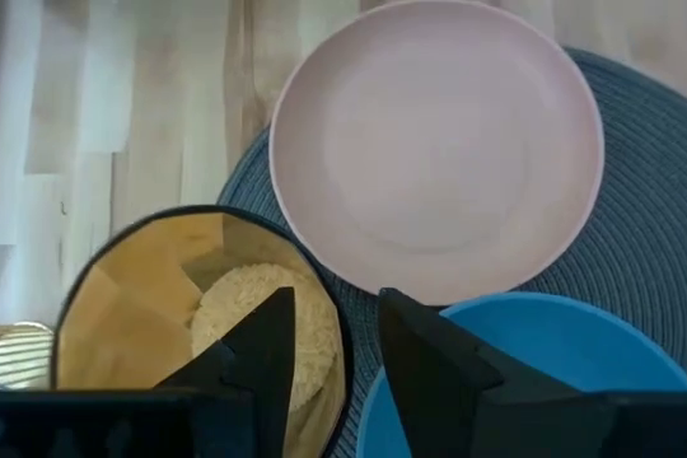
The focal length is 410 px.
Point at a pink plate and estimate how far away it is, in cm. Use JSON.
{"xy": [437, 152], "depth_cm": 26.9}
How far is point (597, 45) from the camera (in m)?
0.270
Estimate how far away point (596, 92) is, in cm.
26.3
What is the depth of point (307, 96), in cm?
28.9
